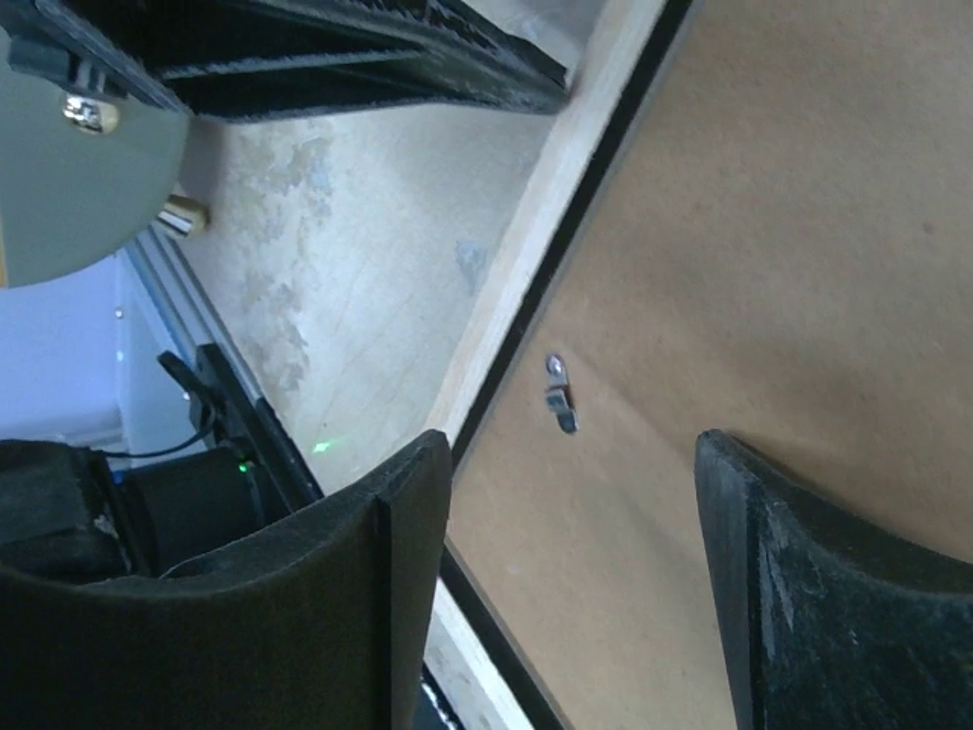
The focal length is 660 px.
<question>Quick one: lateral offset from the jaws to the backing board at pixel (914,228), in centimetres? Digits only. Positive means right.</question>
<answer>6.1</answer>
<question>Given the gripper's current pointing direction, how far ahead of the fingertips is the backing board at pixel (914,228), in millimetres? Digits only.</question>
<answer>12</answer>
